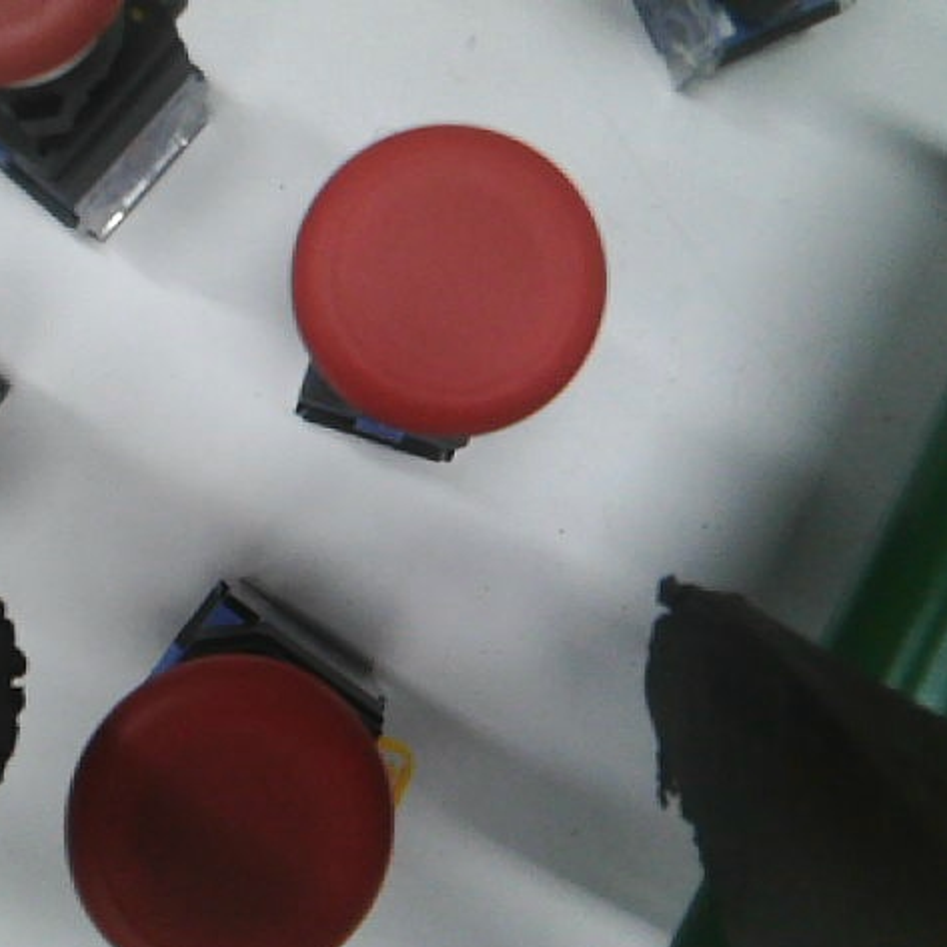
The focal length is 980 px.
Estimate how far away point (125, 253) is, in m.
0.191
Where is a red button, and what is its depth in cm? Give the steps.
Location: (447, 281)
Endpoints: (293, 281), (605, 281)
Apparent size = 605 − 293 = 312 px
Actual size ≈ 3.8 cm
Distance = focal length × actual size / apparent size = 980 × 3.8 / 312 = 11.9 cm
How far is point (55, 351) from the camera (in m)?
0.190
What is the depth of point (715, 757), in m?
0.098
